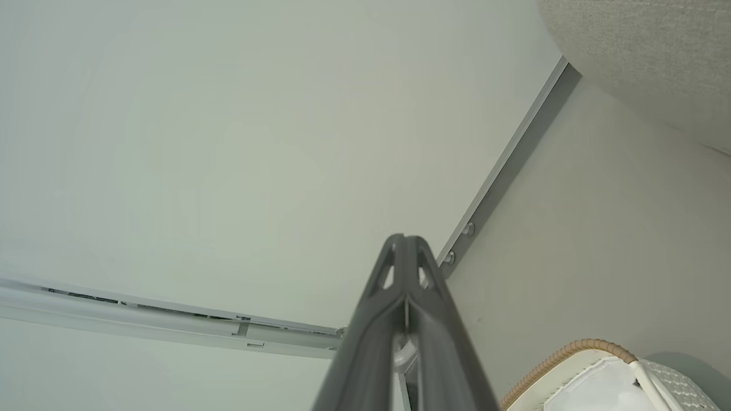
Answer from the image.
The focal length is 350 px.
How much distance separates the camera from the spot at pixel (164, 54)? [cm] It's about 55.6 centimetres away.
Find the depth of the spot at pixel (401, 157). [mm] Its depth is about 695 millimetres.
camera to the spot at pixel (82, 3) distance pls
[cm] 50.6 centimetres or so.
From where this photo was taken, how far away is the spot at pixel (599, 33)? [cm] Approximately 25.2 centimetres.
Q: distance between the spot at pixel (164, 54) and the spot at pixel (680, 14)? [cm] I get 63.3 centimetres.
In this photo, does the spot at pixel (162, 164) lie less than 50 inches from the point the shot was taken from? Yes.
